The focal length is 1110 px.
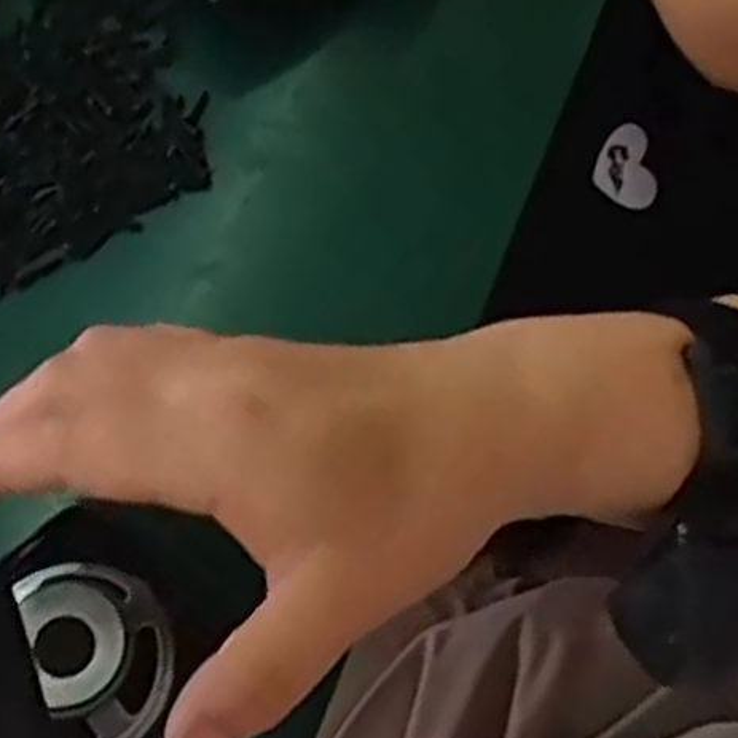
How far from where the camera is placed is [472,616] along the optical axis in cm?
50.6

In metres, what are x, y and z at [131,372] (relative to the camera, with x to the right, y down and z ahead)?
(-0.058, 0.001, 0.268)

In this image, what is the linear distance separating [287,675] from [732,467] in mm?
122

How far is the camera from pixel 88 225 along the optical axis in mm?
370

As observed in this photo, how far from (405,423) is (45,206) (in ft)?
0.589

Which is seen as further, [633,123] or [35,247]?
[633,123]

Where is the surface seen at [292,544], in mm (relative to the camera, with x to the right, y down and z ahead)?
(-17, 39, 252)

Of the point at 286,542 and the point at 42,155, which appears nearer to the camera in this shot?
the point at 286,542

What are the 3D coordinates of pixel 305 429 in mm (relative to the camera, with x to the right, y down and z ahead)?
(-14, 13, 245)

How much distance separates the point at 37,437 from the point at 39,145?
0.162m

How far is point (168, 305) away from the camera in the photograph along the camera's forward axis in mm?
370

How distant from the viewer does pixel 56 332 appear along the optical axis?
1.190 ft

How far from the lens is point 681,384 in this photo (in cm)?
28.0

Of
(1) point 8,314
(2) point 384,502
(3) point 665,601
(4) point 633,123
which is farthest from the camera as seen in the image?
(4) point 633,123

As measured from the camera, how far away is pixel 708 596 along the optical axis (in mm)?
271

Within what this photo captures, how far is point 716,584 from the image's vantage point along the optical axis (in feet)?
0.894

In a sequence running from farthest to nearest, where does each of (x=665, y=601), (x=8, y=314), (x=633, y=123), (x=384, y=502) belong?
(x=633, y=123)
(x=8, y=314)
(x=665, y=601)
(x=384, y=502)

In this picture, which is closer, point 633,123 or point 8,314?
point 8,314

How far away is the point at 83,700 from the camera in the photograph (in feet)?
0.928

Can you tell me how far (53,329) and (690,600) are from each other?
0.703ft

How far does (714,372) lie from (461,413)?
72 mm

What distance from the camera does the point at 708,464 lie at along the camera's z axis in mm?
284
